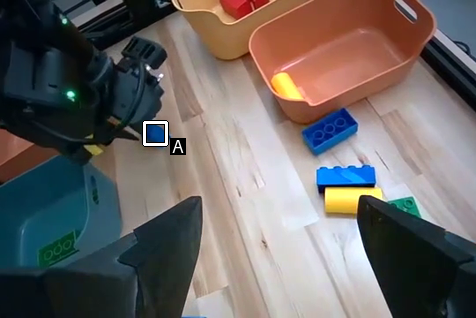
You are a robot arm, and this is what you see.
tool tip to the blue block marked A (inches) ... 14.4
